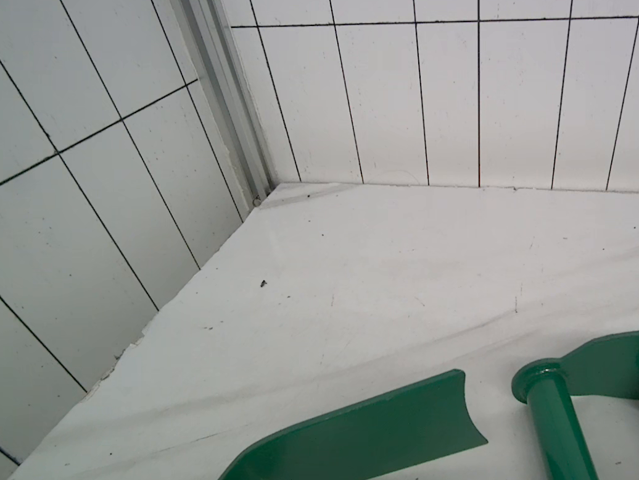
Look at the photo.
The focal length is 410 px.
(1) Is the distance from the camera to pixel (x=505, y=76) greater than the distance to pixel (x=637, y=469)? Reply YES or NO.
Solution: YES.
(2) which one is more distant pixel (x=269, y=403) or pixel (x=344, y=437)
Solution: Pixel (x=269, y=403).
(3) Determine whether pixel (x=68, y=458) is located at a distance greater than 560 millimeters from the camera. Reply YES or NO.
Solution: NO.
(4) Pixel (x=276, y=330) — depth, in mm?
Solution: It's roughly 297 millimeters from the lens.
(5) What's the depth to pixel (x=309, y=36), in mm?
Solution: Looks like 426 millimeters.
